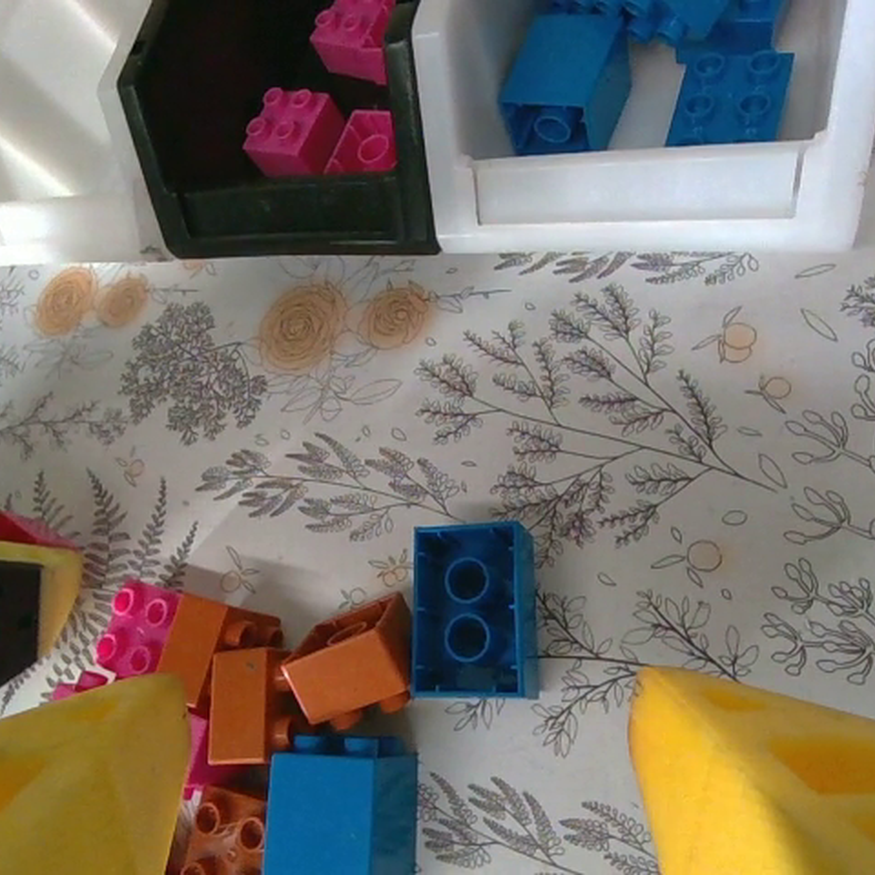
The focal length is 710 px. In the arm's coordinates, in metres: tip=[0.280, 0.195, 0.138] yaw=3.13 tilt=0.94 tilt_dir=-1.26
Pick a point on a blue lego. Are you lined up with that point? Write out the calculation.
Blue lego: at (469, 607)
Going straight down, the gripper lands at: (586, 735)
Error right in the picture ≈ -0.025 m
Error up in the picture ≈ 0.035 m
Picture right, in the arm's axes = (cos(yaw), sin(yaw)) = (cos(3.13), sin(3.13)) = (-1.000, 0.012)
Picture up, in the arm's axes = (-sin(yaw), cos(yaw)) = (-0.012, -1.000)
Move = error right · picture right + error up · picture up = -0.025 · (-1.000, 0.012) + 0.035 · (-0.012, -1.000) = (0.025, -0.035) m
Target = tip + move = (0.280, 0.195) + (0.025, -0.035) = (0.305, 0.160) m
Length of the move = √(0.025² + (-0.035)²) = 0.043 m
Lined up (within 0.02 m)? 0.043 ≥ 0.02, so no
